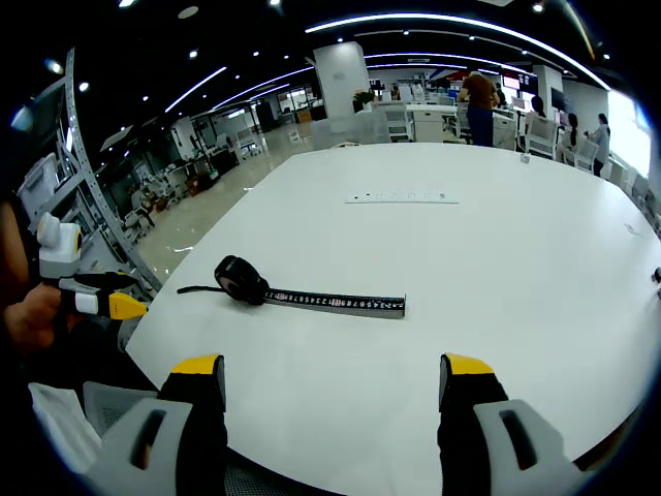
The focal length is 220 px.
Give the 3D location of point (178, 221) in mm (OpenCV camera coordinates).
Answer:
(-2691, -578, 3044)

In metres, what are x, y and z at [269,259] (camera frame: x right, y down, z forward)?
(-0.140, 0.010, 0.454)

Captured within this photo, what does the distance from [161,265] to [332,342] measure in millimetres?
2890

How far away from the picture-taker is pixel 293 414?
216mm

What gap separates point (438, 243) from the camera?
38.7cm

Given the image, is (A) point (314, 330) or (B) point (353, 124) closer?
(A) point (314, 330)

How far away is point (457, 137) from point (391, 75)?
3.880 metres

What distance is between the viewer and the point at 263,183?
857 mm

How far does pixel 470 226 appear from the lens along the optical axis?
15.85 inches

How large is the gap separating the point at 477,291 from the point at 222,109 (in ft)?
23.253

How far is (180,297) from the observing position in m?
0.425

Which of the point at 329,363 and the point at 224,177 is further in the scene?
the point at 224,177

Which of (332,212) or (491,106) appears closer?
(332,212)

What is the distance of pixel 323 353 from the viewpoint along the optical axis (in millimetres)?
277

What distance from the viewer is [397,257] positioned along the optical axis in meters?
0.384

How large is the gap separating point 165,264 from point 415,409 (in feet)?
9.636

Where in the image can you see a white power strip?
(403, 197)

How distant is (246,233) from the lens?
0.567 meters
